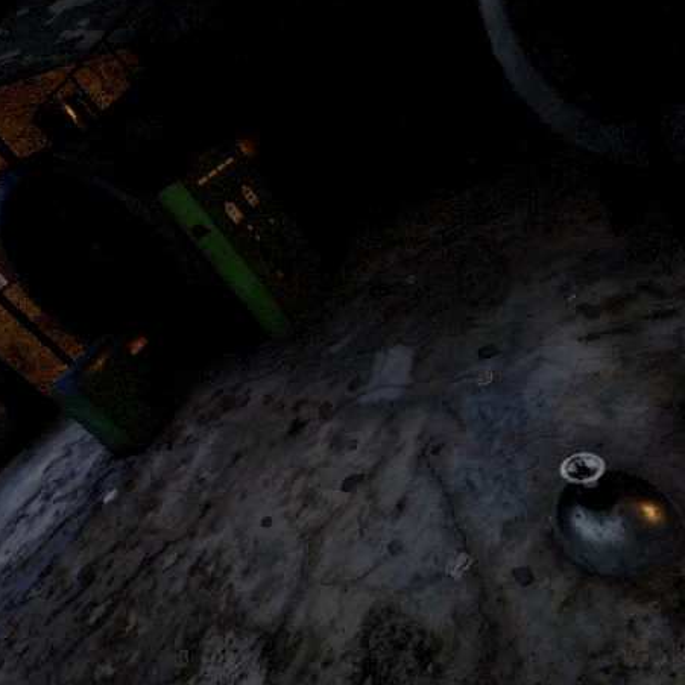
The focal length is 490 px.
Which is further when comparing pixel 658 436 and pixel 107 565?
pixel 107 565

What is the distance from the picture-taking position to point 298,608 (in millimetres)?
3283

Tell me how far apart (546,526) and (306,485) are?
79.4 inches

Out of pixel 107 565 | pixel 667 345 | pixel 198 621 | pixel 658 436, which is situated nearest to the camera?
pixel 658 436

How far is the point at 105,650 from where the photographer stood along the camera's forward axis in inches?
161

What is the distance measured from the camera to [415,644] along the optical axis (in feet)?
8.76

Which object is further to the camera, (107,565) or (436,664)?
(107,565)

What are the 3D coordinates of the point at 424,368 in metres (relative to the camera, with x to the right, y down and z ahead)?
(0.75, 0.21, 4.39)

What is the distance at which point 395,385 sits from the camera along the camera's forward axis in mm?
4457

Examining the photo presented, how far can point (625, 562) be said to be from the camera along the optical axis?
2.26 metres

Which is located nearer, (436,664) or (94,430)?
(436,664)

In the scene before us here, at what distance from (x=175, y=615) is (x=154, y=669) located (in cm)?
34

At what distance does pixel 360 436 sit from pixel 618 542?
88.1 inches

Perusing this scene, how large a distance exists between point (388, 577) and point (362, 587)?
182 mm

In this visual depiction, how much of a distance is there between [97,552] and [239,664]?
2.80m

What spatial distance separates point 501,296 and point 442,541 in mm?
2387

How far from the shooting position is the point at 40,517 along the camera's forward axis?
6.93 metres

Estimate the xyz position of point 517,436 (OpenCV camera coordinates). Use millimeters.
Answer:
(1158, 604, 3244)

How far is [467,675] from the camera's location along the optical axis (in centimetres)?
242

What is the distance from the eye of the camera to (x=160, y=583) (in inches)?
169

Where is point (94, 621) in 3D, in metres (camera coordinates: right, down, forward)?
(-2.09, 2.34, 4.44)

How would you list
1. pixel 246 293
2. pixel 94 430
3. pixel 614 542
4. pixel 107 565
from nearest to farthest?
1. pixel 614 542
2. pixel 107 565
3. pixel 246 293
4. pixel 94 430

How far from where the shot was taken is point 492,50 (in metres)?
3.56
